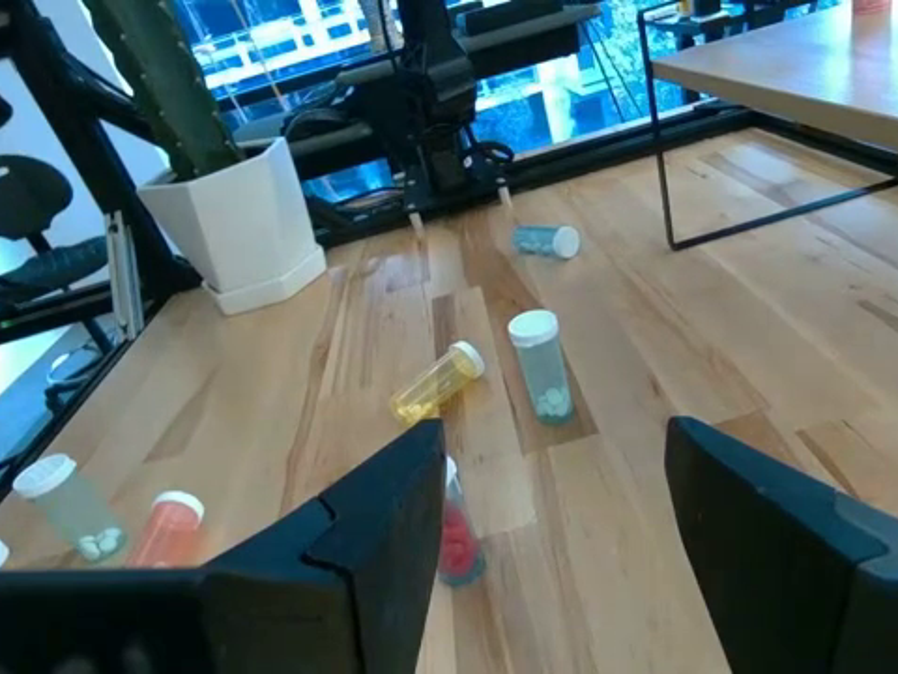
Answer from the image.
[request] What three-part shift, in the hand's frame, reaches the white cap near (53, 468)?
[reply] 0.252 m left, 0.121 m down, 0.176 m forward
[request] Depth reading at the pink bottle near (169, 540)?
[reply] 0.319 m
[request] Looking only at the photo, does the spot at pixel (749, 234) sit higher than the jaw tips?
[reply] yes
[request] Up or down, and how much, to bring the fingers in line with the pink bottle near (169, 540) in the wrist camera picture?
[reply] 0.157 m down
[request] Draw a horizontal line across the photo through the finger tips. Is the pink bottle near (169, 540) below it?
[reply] yes
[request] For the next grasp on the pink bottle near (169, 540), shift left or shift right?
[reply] left
